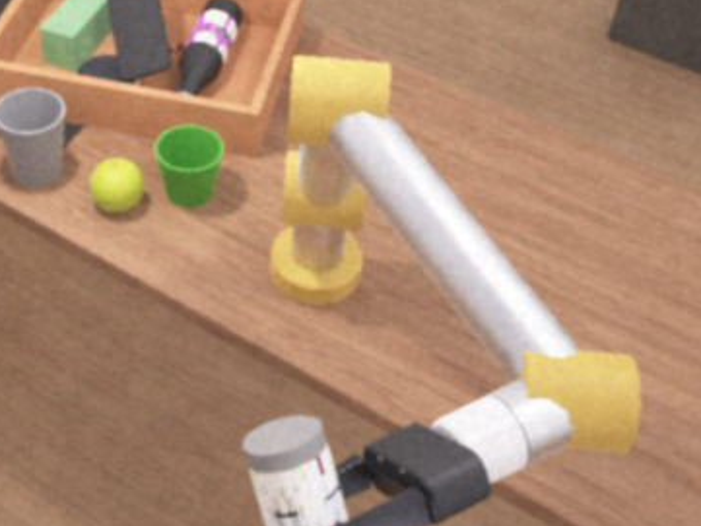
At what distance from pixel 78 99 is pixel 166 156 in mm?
164

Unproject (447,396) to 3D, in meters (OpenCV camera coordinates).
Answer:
(0.105, 0.146, 1.285)

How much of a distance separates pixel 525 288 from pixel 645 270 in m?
0.49

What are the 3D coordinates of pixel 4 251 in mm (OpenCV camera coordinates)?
(-692, -22, 2233)

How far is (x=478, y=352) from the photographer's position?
1.33 metres

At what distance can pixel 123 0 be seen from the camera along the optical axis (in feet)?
5.09

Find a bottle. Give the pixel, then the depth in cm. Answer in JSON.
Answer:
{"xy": [301, 513], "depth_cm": 85.3}

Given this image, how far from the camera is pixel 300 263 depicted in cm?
134.1

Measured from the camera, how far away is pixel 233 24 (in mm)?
1634

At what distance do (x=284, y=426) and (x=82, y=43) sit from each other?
88.9 cm

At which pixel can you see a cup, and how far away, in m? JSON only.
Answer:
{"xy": [39, 148], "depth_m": 1.379}

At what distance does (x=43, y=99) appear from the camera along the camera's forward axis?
4.649 ft

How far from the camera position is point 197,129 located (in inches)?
56.41

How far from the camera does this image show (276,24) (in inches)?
66.98

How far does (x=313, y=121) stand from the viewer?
1.05 metres
